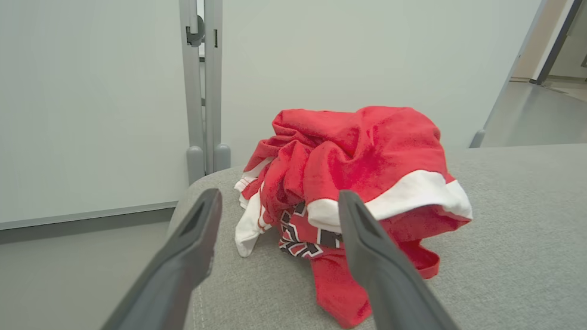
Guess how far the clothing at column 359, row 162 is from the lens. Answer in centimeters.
around 21.2 centimeters
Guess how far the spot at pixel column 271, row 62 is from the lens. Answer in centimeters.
around 68.0 centimeters
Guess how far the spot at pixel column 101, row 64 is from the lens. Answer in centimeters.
around 54.4 centimeters
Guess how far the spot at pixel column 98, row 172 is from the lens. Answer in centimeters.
around 63.7 centimeters
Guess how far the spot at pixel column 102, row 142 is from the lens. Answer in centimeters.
around 61.2 centimeters
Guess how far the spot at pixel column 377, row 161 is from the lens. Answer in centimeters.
around 21.2 centimeters
